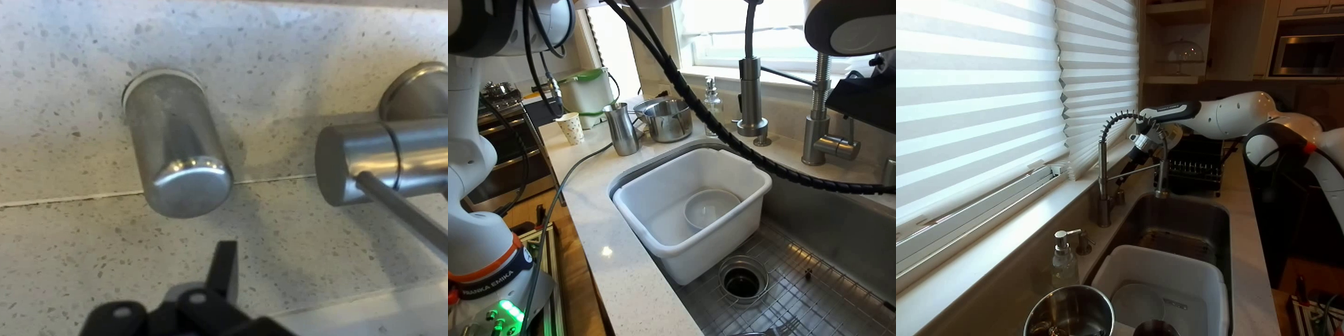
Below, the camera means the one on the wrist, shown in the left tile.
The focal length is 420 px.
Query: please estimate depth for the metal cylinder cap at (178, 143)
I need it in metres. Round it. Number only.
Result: 0.19
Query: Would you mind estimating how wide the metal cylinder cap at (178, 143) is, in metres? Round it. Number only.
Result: 0.04
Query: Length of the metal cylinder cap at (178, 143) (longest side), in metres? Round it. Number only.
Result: 0.08
